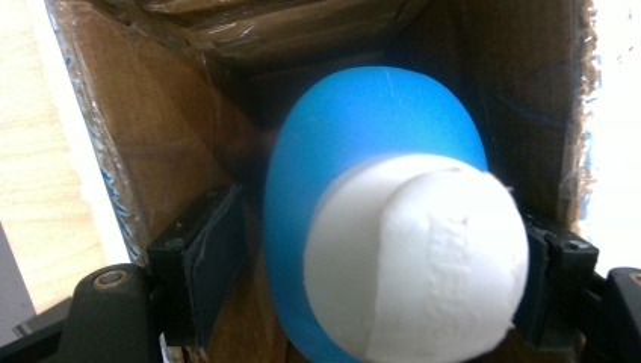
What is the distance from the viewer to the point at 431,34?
13.2 centimetres

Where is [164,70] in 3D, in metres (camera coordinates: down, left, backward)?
(-0.033, 0.046, -0.097)

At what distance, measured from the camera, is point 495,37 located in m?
0.091

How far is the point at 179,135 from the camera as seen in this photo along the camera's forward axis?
9.9 centimetres

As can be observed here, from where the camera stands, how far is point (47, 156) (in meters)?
0.247

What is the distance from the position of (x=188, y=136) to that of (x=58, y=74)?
0.202 meters

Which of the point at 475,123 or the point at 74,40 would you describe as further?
the point at 475,123

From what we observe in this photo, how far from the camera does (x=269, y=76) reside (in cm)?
21.7

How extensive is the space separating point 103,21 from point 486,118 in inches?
3.92

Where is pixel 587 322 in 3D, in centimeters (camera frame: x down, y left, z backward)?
(2.8, -5.3, -6.4)

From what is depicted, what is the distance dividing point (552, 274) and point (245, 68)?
0.167 metres

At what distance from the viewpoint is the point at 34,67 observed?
0.236 meters

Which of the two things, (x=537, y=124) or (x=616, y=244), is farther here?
(x=616, y=244)

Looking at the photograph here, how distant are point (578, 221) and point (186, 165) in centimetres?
9.0

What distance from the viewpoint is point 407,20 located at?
0.481ft

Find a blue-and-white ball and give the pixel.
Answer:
(393,250)

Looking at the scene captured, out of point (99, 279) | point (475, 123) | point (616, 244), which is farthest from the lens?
point (616, 244)

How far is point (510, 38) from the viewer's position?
85mm
